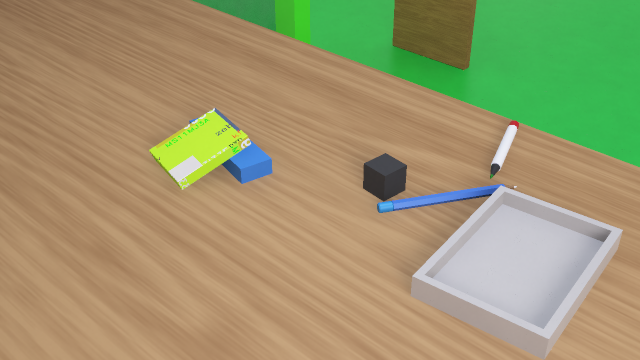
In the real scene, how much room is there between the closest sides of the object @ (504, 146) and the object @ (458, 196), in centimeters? 1.4
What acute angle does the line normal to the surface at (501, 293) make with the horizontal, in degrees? 90
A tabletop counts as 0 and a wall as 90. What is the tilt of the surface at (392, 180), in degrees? 90
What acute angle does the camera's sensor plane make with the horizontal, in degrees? 56
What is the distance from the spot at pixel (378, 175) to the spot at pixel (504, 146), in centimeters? 15.6
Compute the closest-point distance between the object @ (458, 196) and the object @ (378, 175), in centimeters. 1.0
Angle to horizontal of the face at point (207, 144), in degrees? 18
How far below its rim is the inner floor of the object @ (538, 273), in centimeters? 1.4
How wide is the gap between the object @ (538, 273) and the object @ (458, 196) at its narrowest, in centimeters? 1.1
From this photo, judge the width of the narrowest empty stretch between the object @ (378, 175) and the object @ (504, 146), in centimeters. 8.5
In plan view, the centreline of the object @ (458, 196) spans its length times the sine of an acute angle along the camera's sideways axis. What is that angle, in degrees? 76
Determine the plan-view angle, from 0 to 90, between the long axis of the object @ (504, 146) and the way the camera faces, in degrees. 24
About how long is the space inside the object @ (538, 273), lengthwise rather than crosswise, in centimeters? 14.4
